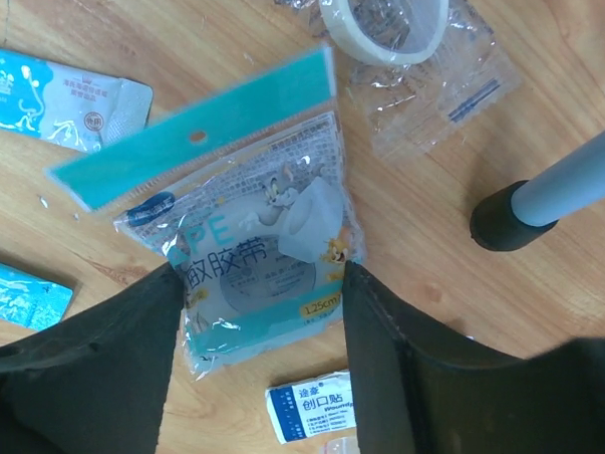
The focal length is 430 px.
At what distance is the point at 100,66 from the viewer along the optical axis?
0.121 metres

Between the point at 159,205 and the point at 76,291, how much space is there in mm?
48

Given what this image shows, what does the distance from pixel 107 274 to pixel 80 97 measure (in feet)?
0.199

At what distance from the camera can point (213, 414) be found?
0.577 feet

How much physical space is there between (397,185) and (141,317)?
9.3 centimetres

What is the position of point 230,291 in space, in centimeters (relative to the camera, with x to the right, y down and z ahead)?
(-2.2, 1.9, 12.8)

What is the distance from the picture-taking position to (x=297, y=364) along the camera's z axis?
0.562ft

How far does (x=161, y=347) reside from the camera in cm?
10.7

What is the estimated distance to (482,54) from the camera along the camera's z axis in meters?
0.135

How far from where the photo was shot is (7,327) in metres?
0.149

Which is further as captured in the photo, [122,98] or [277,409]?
[277,409]

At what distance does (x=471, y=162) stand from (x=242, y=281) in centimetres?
8.6

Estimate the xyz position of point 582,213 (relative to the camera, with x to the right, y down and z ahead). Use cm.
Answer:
(10.1, -0.5, 16.2)

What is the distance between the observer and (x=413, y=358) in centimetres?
6.8

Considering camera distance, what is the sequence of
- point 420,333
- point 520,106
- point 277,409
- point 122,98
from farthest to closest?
point 277,409
point 520,106
point 122,98
point 420,333

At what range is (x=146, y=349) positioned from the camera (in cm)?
9.6

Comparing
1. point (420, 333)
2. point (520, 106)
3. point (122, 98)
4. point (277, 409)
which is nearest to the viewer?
point (420, 333)

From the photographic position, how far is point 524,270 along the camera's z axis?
6.62 inches

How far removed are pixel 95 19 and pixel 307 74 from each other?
62mm

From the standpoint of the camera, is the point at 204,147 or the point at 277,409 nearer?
the point at 204,147

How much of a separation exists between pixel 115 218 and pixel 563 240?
16.1cm

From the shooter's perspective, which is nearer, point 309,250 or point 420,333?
point 420,333

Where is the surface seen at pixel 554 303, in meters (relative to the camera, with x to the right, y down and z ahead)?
(0.099, 0.030, 0.176)
